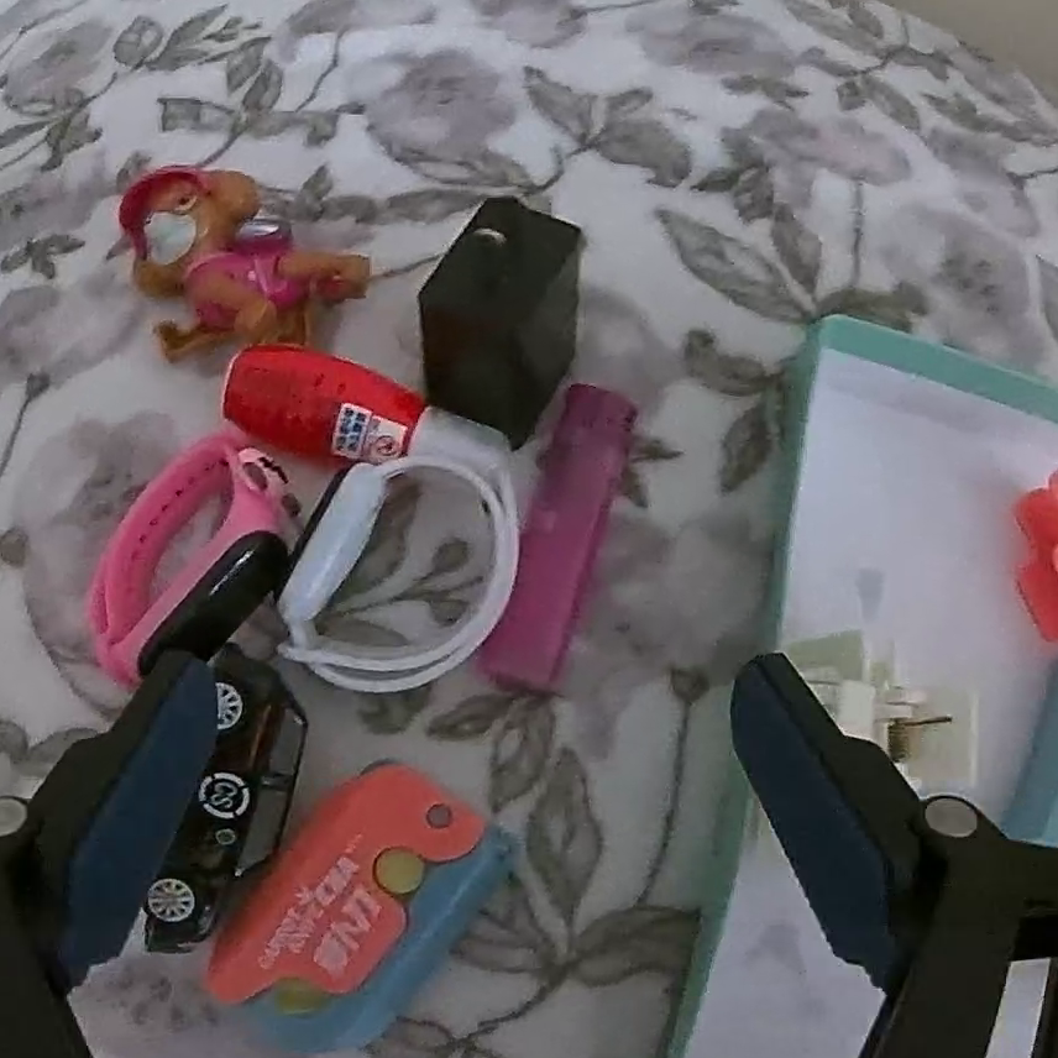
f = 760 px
Input: Suppose the camera faces due south. Is the black toy car on the east or west side of the purple lighter?
Output: east
Input: To keep a tool well away from the toy dog, on which side of the purple lighter should it wait, right or left in the image?
Output: right
Input: To look directly at the coral-and-blue card toy, should a person facing the camera head-on turn left or right?
Output: right
Input: Once the image is turned upside down by a half-turn rotation, is the black block @ <503, 317> on the left or right of the black toy car?
Output: left
Input: If the robot collected items in top-down order as shown in the photo, which of the black toy car or the red tube would be collected earlier?
Output: the red tube
Input: Which arrow key, left or right, moves a cursor on this image from the black block @ <503, 317> toward the toy dog?
Output: left
